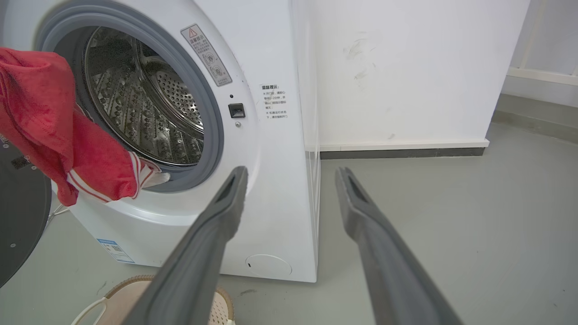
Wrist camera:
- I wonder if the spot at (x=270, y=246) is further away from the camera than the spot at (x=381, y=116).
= No.
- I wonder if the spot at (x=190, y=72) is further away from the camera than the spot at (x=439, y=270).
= No.
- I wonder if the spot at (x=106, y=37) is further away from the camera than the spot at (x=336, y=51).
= No.
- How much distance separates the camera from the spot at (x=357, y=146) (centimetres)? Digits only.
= 97.2
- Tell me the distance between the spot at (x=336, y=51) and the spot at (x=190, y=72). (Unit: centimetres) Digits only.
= 62.3
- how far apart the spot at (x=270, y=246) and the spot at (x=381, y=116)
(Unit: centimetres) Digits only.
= 68.1
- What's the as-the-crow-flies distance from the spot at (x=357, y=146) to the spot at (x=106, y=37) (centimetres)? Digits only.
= 88.0
